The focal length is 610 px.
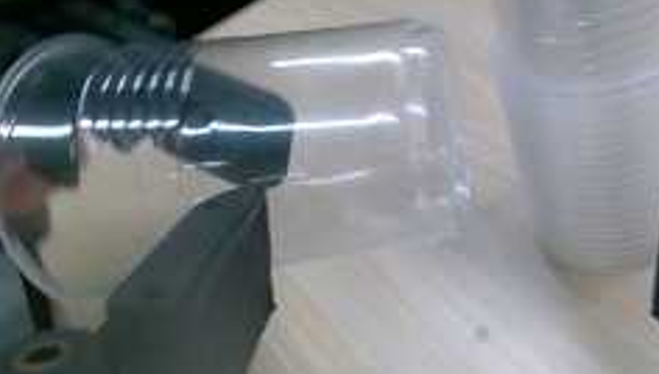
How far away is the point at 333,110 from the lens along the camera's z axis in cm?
15.4

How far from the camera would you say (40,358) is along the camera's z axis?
0.069m

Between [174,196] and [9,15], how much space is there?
90mm

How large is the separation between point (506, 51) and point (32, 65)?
13.6 centimetres

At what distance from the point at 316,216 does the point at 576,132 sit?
0.303 feet

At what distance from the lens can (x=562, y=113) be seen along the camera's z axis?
7.34 inches

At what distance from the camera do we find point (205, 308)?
7.3cm

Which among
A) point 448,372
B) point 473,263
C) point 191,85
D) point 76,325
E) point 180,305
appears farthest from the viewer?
point 76,325

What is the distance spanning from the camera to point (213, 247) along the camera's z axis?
8.1 centimetres

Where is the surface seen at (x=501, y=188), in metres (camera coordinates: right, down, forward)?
(0.083, 0.001, 0.284)

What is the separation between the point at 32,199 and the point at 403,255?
16.6 cm

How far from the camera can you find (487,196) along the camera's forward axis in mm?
285

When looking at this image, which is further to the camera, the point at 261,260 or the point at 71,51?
the point at 71,51

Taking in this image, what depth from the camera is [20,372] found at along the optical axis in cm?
6.5

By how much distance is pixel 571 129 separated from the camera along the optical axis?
0.190 metres

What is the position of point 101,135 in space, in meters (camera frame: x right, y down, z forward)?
(-0.053, -0.012, 0.152)

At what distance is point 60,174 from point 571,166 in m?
0.154

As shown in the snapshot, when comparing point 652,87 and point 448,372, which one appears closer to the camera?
point 652,87

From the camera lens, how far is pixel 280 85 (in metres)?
0.157

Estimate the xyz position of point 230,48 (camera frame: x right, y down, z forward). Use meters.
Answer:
(-0.026, -0.037, 0.165)

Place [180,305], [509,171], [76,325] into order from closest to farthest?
[180,305] → [509,171] → [76,325]

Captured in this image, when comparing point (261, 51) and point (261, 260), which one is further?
point (261, 51)
